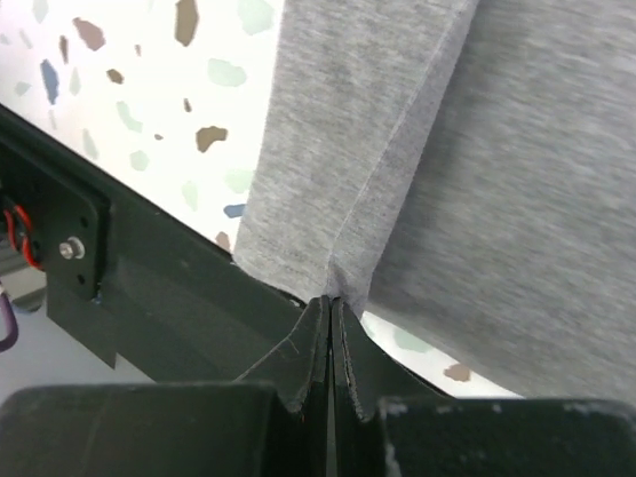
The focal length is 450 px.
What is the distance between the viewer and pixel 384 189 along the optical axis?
16.2cm

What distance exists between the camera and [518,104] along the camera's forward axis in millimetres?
134

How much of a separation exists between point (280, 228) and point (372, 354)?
0.335ft

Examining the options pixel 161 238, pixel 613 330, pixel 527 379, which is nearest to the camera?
pixel 613 330

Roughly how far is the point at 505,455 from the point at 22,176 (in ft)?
0.978

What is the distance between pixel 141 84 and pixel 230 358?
5.50 inches

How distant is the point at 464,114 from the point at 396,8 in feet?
0.132

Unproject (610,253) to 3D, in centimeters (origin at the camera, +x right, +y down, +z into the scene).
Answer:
(8.9, 0.4, 13.2)

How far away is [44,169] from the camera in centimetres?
25.0

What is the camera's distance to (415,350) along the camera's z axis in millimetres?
182

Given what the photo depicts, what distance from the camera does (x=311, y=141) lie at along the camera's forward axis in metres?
0.173

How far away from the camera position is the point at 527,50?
12.9 centimetres

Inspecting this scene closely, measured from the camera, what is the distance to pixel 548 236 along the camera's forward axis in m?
0.139

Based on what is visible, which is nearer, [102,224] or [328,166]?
[328,166]

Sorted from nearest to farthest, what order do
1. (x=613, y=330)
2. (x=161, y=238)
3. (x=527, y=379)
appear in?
1. (x=613, y=330)
2. (x=527, y=379)
3. (x=161, y=238)

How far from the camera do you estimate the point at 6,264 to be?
1.094ft

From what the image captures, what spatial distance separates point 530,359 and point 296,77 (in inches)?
5.20

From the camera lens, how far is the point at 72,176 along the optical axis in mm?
250

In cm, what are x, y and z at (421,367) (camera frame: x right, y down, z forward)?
(4.3, 5.4, 18.3)

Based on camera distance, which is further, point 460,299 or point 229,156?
point 229,156

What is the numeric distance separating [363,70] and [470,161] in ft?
0.158

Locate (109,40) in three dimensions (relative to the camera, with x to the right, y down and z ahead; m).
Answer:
(-0.096, -0.091, 0.212)

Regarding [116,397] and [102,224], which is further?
[102,224]
